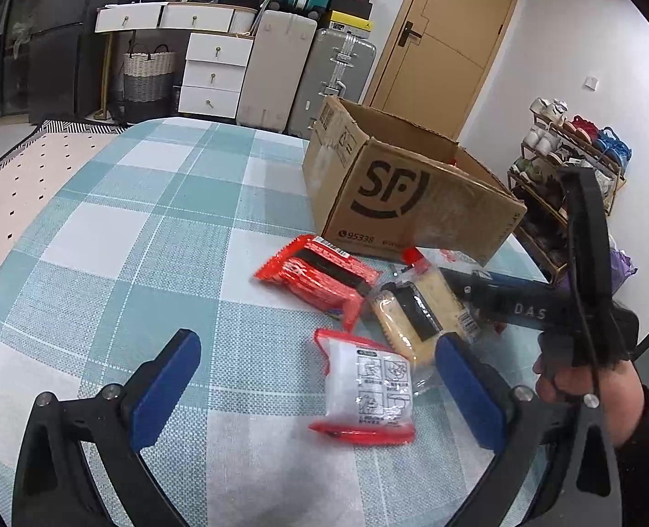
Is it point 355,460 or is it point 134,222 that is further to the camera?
point 134,222

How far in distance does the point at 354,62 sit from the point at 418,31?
1.16 meters

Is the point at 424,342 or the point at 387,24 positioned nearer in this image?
the point at 424,342

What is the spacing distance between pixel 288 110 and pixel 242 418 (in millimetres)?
2063

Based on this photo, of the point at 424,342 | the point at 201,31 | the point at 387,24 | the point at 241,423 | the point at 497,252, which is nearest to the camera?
the point at 241,423

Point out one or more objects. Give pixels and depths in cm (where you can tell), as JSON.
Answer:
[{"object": "clear-wrapped yellow cake", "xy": [422, 316]}, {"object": "checked tablecloth", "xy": [111, 220], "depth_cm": 21.9}, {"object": "red packet", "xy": [321, 274], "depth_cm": 22.6}]

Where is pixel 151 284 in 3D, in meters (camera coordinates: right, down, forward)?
(-0.137, 0.018, 0.192)

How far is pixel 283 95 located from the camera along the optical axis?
5.646 ft

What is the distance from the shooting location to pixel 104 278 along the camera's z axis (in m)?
0.18

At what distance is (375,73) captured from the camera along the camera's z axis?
223.7cm

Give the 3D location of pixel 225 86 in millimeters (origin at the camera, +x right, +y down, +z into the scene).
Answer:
(-685, -1229, 1586)

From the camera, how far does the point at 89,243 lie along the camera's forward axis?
0.19 m

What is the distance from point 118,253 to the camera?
198mm

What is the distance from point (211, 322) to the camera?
19.1 cm

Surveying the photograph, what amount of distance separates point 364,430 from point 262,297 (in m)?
0.13

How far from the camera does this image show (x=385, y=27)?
1.89 m

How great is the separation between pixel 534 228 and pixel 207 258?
2295mm

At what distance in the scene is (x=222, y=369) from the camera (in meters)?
0.17
